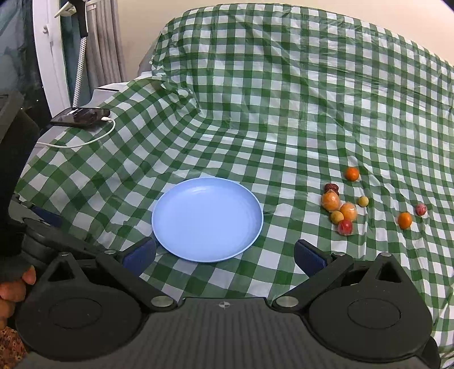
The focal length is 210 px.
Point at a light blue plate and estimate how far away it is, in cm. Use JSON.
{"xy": [205, 219], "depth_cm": 38.4}
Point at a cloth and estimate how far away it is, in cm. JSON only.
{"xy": [270, 99], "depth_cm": 59.8}
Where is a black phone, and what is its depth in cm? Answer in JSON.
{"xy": [71, 117], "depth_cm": 36.6}
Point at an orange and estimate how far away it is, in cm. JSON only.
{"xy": [404, 220], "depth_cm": 33.9}
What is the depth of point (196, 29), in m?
0.557
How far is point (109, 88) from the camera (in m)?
0.474
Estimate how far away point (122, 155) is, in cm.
41.9
